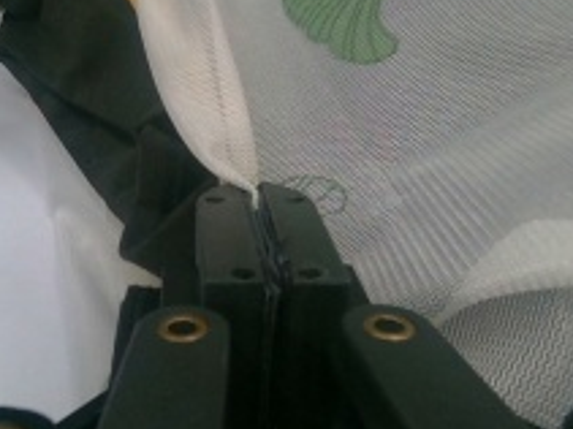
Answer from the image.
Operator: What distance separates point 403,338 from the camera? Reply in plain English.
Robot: 7.2 cm from the camera.
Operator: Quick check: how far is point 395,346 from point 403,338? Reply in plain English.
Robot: Somewhere around 0.3 cm.
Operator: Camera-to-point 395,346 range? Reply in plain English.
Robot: Its depth is about 7.0 cm.
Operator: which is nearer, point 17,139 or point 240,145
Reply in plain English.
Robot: point 240,145
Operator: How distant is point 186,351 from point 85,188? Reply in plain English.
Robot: Roughly 19.7 cm.
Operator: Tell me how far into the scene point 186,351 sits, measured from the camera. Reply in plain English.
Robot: It's about 6.7 cm away.
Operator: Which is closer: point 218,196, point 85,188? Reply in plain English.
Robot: Point 218,196 is in front.
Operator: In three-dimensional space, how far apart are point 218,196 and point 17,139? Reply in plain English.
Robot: Looks like 19.6 cm.
